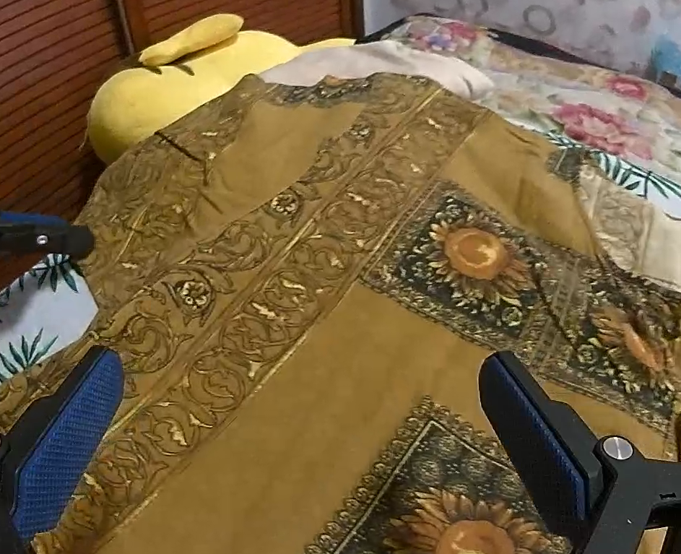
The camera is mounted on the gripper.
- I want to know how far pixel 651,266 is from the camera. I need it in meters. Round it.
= 0.22
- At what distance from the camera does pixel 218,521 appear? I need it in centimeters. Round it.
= 15
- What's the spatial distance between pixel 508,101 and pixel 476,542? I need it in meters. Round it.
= 1.04
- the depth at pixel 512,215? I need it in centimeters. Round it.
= 25
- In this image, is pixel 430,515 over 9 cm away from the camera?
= yes
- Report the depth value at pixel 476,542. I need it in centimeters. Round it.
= 14
